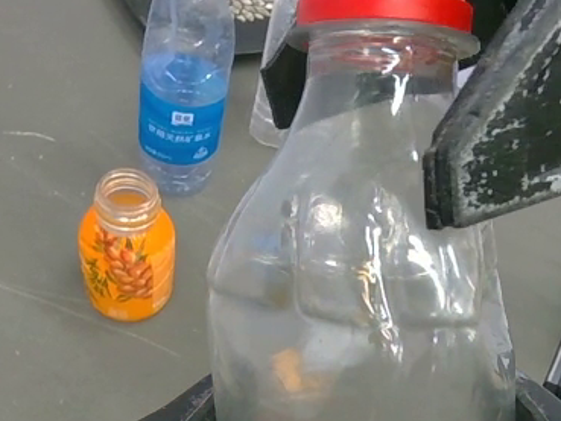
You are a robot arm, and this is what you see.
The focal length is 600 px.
Query: Quick sanity check: is the red cap near [385, 0] closer than 7 centimeters to the end effector tips? Yes or no?
Result: No.
Query: What's the horizontal offset of the short orange bottle near [125, 230] from the tool tip in this view? Round it.
Result: Best guess: 16 centimeters left.
Query: Does the TCP fall short of the short orange bottle near [125, 230] after 30 centimeters along its heading? Yes or no?
Result: No.
